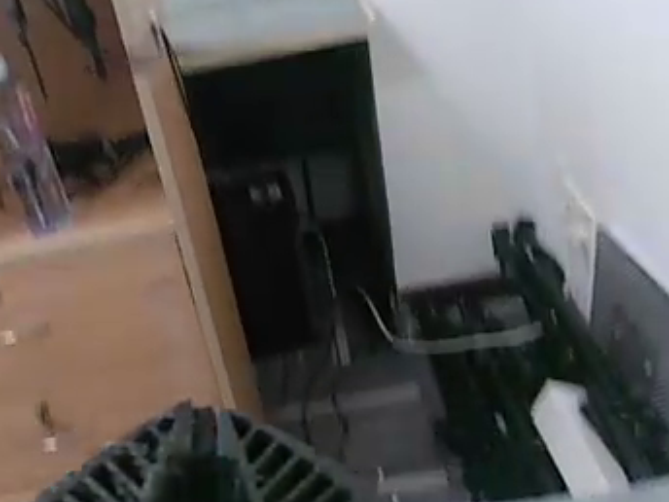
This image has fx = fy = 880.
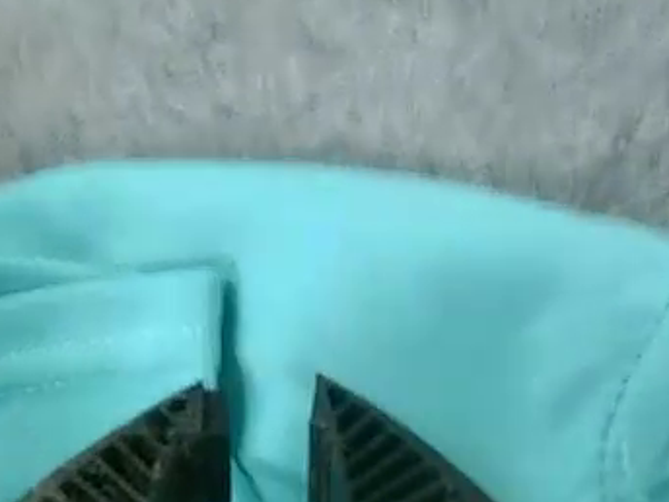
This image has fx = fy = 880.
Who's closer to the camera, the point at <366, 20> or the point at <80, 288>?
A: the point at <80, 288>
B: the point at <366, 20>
A
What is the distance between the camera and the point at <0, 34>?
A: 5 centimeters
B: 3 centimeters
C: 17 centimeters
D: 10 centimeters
C
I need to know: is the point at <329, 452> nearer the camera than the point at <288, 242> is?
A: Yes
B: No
A
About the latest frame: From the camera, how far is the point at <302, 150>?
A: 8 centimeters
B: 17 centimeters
B
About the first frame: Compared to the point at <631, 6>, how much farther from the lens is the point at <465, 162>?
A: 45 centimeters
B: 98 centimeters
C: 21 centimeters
A
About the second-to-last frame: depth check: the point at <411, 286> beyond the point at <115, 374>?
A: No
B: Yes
B
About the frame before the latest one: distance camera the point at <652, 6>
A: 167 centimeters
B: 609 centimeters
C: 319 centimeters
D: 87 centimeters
D
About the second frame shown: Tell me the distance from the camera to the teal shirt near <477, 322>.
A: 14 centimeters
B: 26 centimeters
A
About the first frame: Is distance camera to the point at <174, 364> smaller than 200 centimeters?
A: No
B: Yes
B
